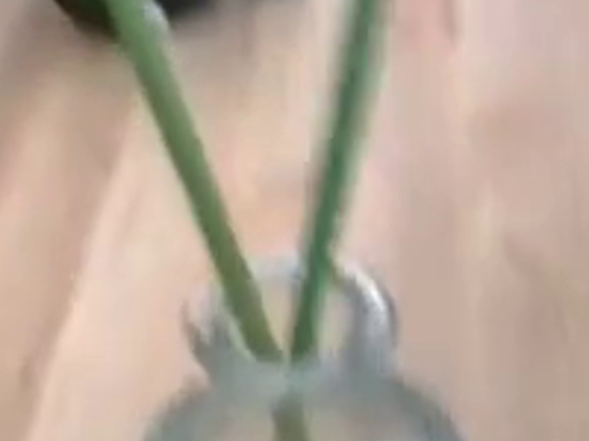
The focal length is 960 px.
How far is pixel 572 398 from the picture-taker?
0.293m

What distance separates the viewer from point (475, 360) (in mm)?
305

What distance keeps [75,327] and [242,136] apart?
116mm

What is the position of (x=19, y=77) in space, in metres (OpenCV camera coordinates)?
(-0.130, -0.068, 0.449)

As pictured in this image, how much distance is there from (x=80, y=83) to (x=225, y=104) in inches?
2.84

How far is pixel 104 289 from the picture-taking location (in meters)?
0.336

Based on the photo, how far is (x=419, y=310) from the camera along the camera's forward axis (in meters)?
0.322

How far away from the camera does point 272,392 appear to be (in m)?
0.151

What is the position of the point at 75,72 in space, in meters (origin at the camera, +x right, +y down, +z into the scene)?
(-0.102, -0.070, 0.448)

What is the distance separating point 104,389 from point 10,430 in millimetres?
33

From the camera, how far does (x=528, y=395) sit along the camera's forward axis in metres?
0.295

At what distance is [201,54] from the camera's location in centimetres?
44.9

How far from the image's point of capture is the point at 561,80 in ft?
1.353

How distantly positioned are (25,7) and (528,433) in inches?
13.57

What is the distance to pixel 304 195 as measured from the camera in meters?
0.368

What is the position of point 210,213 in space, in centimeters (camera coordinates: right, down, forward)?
(-1.2, -0.1, 14.1)
